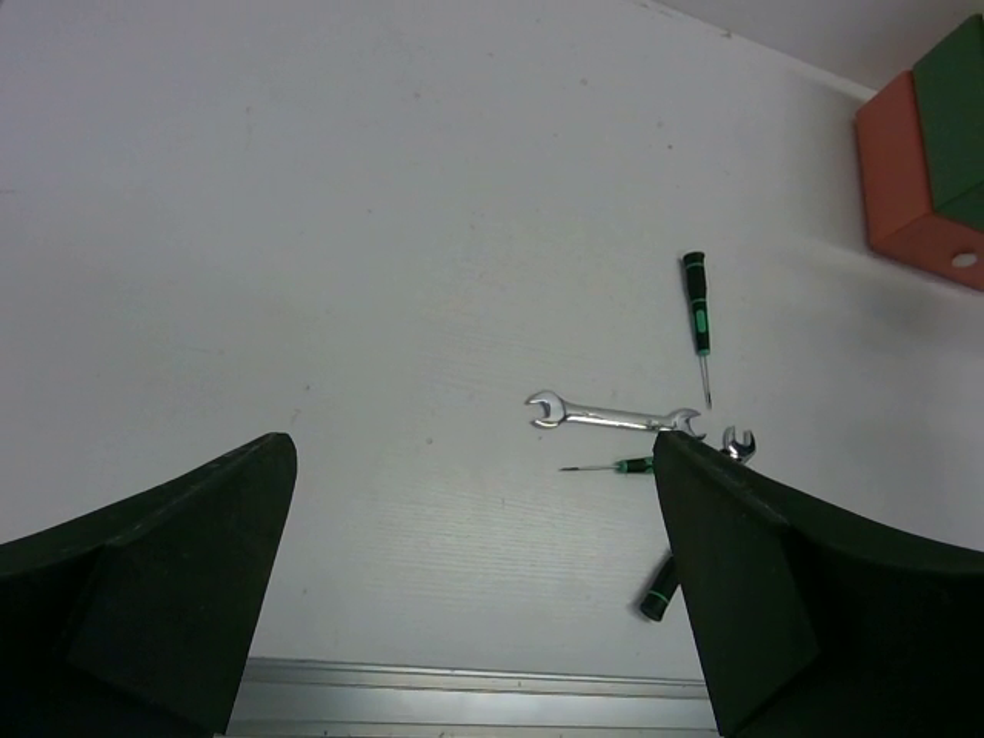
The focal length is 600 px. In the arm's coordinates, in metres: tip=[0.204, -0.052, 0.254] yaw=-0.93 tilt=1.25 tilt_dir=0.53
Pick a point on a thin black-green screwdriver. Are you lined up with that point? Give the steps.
Thin black-green screwdriver: pixel (692, 260)
Spot straight below the gripper: (368, 534)
Offset right in the image ≈ 0.272 m
Offset up in the image ≈ 0.246 m
Image right, in the arm's axes = (cos(yaw), sin(yaw)) = (cos(-0.93), sin(-0.93)) = (0.598, -0.802)
Image up, in the arm's axes = (-sin(yaw), cos(yaw)) = (0.802, 0.598)
Move = offset right * image right + offset up * image up = 0.272 * (0.598, -0.802) + 0.246 * (0.802, 0.598) = (0.360, -0.071) m
Target = tip + move = (0.204, -0.052) + (0.360, -0.071) = (0.564, -0.123) m
Length of the move = sqrt(0.360^2 + (-0.071)^2) = 0.367 m
Lined up (within 0.02 m)? 0.367 >= 0.02, so no
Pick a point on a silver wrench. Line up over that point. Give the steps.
Silver wrench: pixel (558, 411)
Spot straight below the gripper: (368, 534)
Offset right in the image ≈ 0.138 m
Offset up in the image ≈ 0.096 m
Image right, in the arm's axes = (cos(yaw), sin(yaw)) = (cos(-0.93), sin(-0.93)) = (0.598, -0.802)
Image up, in the arm's axes = (-sin(yaw), cos(yaw)) = (0.802, 0.598)
Move = offset right * image right + offset up * image up = 0.138 * (0.598, -0.802) + 0.096 * (0.802, 0.598) = (0.160, -0.053) m
Target = tip + move = (0.204, -0.052) + (0.160, -0.053) = (0.364, -0.105) m
Length of the move = sqrt(0.160^2 + (-0.053)^2) = 0.169 m
Already lined up (within 0.02 m)? 0.169 >= 0.02, so no
